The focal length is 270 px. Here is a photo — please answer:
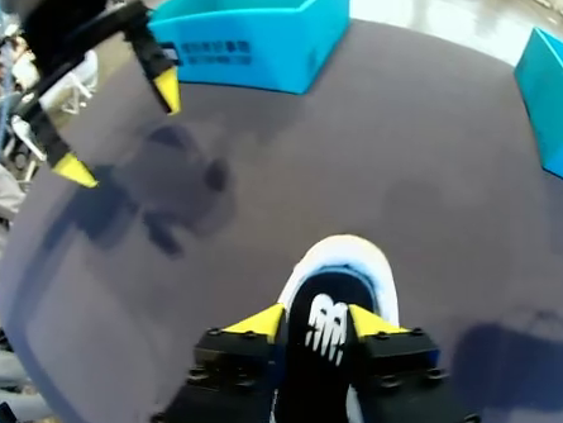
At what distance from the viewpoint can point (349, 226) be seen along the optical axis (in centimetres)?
28.0

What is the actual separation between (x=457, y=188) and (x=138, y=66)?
0.732m

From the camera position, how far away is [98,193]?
14.44 inches

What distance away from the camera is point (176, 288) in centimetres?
27.9

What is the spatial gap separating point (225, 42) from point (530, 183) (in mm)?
503

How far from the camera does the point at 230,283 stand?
273mm

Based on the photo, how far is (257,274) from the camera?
27.3 cm

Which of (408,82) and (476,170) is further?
(408,82)

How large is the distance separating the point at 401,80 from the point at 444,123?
0.364ft

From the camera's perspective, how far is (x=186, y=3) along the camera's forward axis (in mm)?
457

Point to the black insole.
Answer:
(327,337)

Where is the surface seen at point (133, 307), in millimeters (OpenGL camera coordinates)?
(-185, -115, -276)

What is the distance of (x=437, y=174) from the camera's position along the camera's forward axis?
0.955 feet

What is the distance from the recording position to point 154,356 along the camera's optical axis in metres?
0.247

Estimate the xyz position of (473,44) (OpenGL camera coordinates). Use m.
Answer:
(0.447, 0.410, -0.423)

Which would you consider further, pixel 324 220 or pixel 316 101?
pixel 316 101

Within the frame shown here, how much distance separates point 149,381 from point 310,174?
0.317 metres
